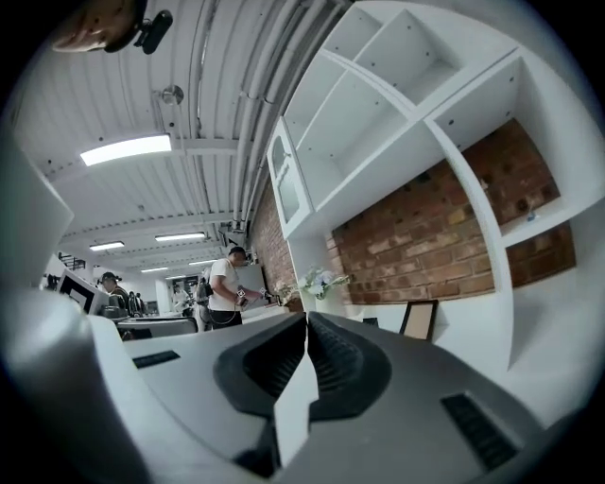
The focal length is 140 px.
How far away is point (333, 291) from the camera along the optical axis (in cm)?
69.5

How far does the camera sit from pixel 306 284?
0.59 m

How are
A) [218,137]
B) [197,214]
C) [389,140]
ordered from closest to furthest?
[389,140]
[218,137]
[197,214]

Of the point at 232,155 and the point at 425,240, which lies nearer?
the point at 425,240

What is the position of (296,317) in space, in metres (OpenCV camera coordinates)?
(-0.006, 0.054, 0.097)

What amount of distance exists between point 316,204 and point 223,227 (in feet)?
12.10

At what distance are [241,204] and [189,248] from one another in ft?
9.22

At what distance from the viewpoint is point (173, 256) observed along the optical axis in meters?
3.56

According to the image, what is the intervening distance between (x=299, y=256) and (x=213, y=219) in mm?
3023

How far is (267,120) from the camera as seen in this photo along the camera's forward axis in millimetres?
1110

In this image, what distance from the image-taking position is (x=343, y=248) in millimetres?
808

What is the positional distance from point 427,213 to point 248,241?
12.841 feet

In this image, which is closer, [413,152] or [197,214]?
[413,152]

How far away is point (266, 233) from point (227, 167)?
1206 mm

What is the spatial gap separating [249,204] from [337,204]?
2240 mm

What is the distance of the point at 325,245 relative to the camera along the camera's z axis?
823 mm

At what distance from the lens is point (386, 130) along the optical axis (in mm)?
421

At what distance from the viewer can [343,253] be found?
0.81 m

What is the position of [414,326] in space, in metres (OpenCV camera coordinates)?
(0.341, 0.259, 0.341)

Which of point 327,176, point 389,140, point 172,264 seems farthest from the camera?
point 172,264

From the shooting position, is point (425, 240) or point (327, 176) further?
point (327, 176)

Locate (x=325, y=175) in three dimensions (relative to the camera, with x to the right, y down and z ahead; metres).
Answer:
(0.093, -0.302, 0.596)

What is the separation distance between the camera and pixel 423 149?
254 mm
